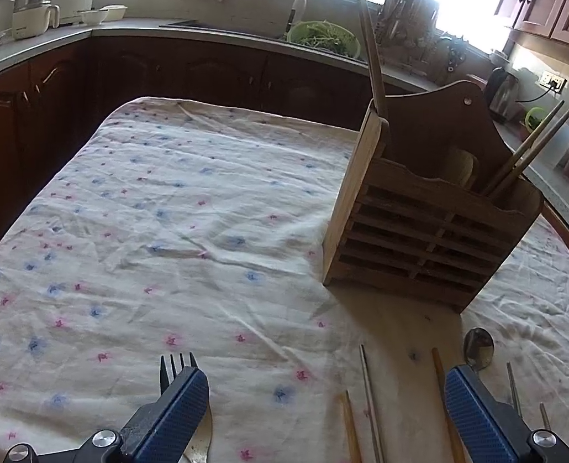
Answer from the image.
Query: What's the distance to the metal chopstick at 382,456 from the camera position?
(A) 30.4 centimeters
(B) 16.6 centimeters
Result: B
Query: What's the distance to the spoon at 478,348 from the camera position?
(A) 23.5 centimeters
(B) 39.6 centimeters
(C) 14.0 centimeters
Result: A
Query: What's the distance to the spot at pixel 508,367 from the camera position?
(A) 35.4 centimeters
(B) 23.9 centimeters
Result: B
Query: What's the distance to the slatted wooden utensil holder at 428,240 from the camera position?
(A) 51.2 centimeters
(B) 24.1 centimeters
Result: B
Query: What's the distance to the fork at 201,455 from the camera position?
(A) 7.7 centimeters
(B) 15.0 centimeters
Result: B
